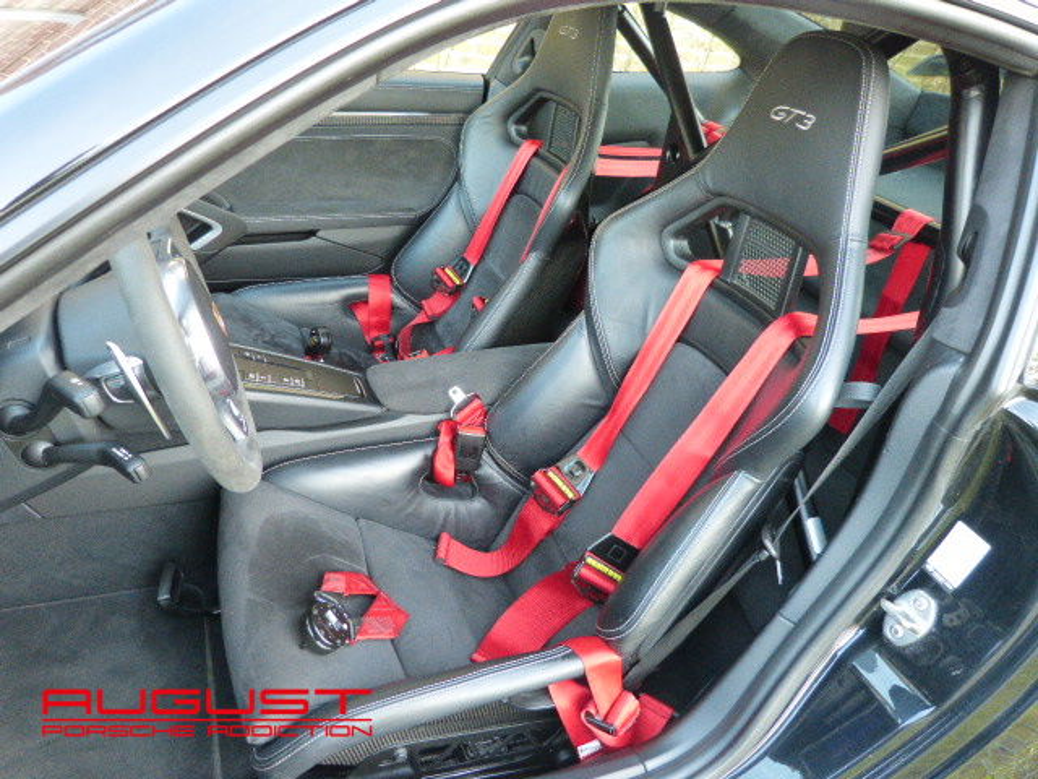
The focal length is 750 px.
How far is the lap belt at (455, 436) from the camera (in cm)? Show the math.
Endpoints: (467, 392), (448, 487)
Physical size ≈ 16.2 cm
Size in the image = sqrt((467 - 448)^2 + (487 - 392)^2) = 97 px
Distance from the camera = focal length * physical size / size in the image = 750 * 16.2 / 97 = 125.3 cm
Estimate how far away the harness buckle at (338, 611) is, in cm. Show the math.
Endpoints: (304, 617), (409, 617)
Physical size ≈ 16.1 cm
Size in the image = 409 - 304 = 105 px
Distance from the camera = focal length * physical size / size in the image = 750 * 16.1 / 105 = 115.0 cm
